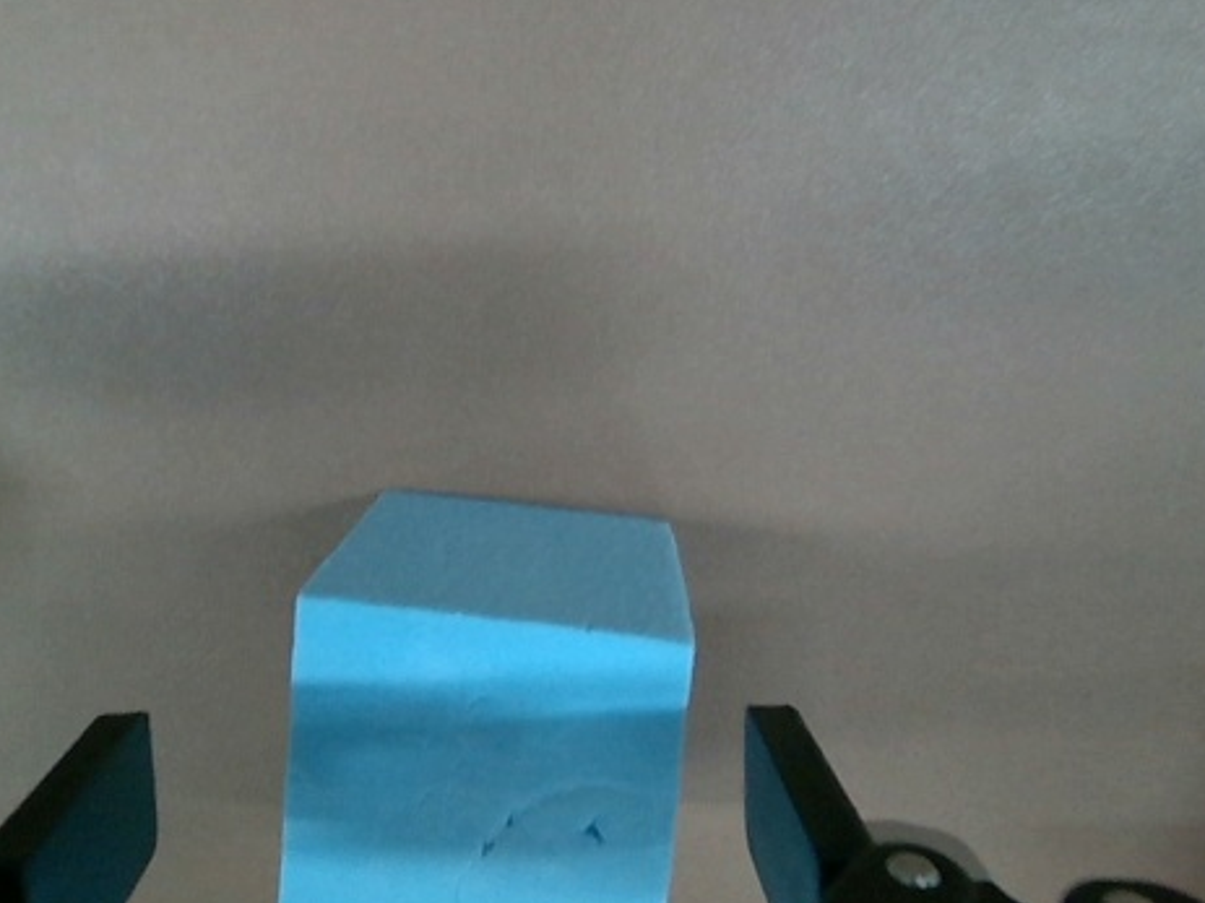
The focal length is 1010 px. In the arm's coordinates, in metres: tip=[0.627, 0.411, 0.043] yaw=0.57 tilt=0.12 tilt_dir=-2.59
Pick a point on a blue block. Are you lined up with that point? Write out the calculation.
Blue block: at (495, 657)
Spot straight below the gripper: (450, 727)
Offset right in the picture ~ 0.009 m
Offset up in the picture ~ 0.020 m
Picture right, in the arm's axes = (cos(yaw), sin(yaw)) = (cos(0.57), sin(0.57)) = (0.842, 0.540)
Picture up, in the arm's axes = (-sin(yaw), cos(yaw)) = (-0.540, 0.842)
Move = offset right * picture right + offset up * picture up = 0.009 * (0.842, 0.540) + 0.020 * (-0.540, 0.842) = (-0.003, 0.022) m
Goal = tip + move = (0.627, 0.411) + (-0.003, 0.022) = (0.624, 0.433) m
Distance to move = sqrt((-0.003)**2 + 0.022**2) = 0.022 m
Lined up (within 0.02 m)? 0.022 >= 0.02, so no
